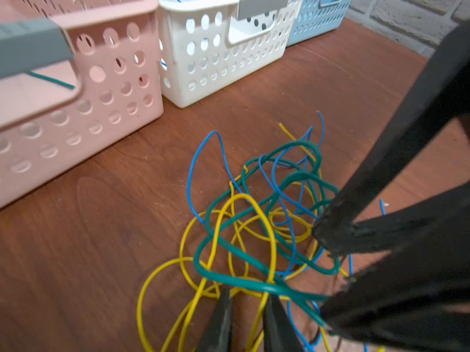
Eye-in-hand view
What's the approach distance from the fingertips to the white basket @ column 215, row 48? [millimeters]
146
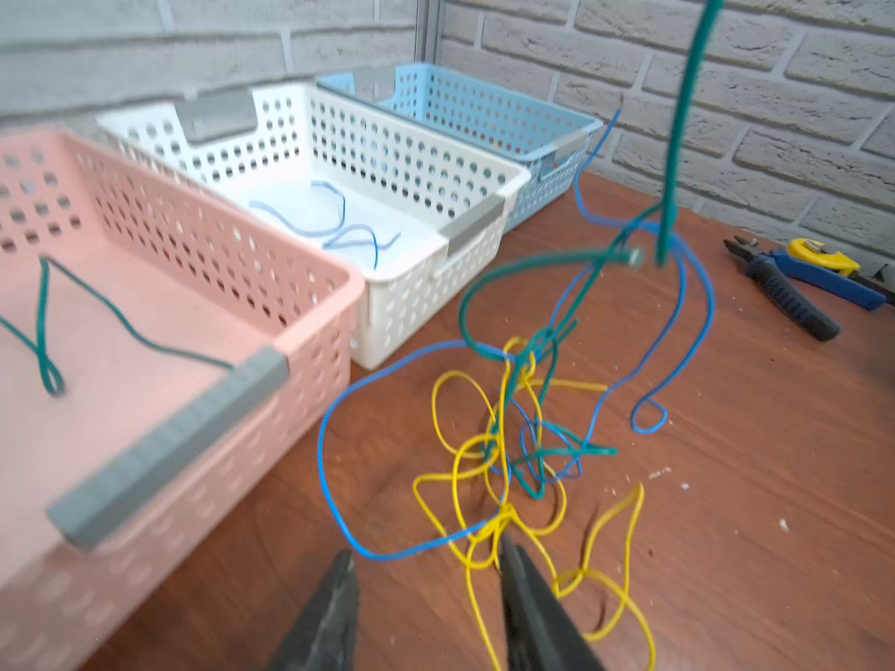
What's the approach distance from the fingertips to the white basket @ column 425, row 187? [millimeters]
346
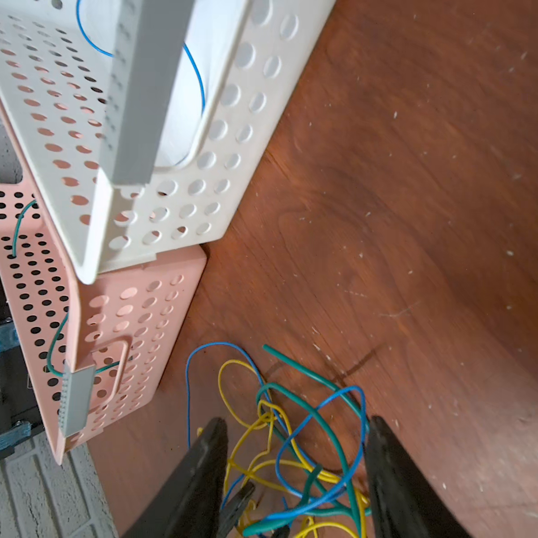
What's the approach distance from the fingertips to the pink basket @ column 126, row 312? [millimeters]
83
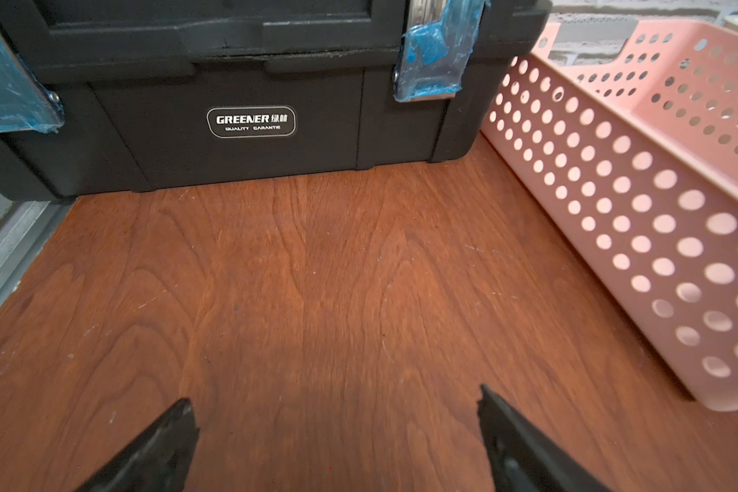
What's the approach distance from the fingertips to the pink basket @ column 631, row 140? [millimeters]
102
